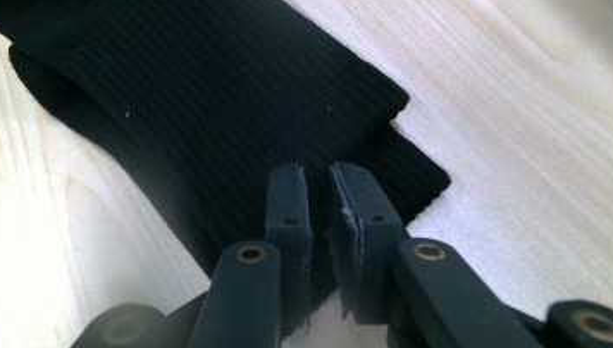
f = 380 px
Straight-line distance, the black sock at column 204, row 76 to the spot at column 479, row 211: 10 cm.
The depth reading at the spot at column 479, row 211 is 12 cm.
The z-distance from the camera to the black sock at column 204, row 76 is 13 cm.
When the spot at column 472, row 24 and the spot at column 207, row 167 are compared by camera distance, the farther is the spot at column 472, row 24.
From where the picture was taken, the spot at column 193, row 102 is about 12 cm away.
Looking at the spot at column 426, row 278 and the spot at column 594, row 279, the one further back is the spot at column 594, row 279.
